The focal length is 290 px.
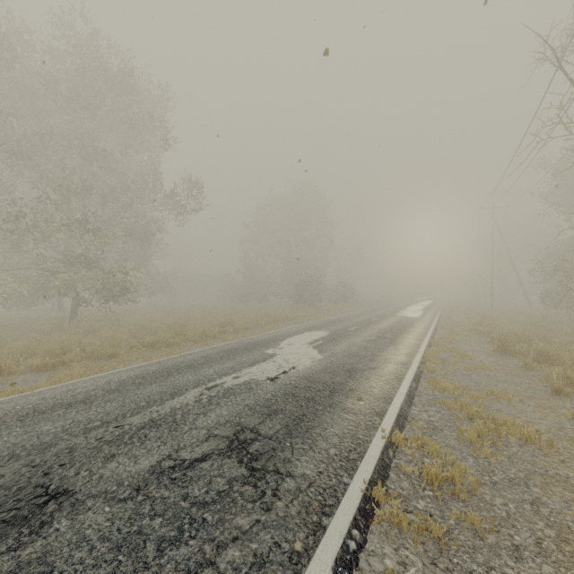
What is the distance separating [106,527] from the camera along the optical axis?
2701 mm

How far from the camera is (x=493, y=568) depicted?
2.58 m

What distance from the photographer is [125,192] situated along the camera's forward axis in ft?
58.9

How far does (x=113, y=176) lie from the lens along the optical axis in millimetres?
18406

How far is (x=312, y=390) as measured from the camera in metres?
6.30

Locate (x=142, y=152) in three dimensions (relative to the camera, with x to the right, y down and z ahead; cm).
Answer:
(-1145, -1067, 2269)

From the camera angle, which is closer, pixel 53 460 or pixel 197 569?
pixel 197 569

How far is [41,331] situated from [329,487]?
19745 millimetres

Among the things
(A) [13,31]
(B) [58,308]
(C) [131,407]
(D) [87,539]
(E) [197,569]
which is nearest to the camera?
(E) [197,569]

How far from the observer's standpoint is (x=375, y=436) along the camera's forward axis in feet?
14.9

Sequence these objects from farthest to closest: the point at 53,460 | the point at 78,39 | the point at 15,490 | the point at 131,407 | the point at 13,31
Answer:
the point at 78,39, the point at 13,31, the point at 131,407, the point at 53,460, the point at 15,490

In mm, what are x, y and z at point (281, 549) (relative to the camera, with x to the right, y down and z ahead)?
(-52, 2342, 2562)

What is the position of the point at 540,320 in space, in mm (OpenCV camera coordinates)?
(15629, 2075, 17703)

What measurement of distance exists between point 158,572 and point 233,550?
0.61 meters

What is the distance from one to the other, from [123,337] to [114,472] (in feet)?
35.7

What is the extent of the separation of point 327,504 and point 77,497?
2680mm

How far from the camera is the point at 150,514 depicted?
2.87m

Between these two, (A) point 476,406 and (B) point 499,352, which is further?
(B) point 499,352

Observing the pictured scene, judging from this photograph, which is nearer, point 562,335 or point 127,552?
point 127,552

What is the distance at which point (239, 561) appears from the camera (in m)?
2.43
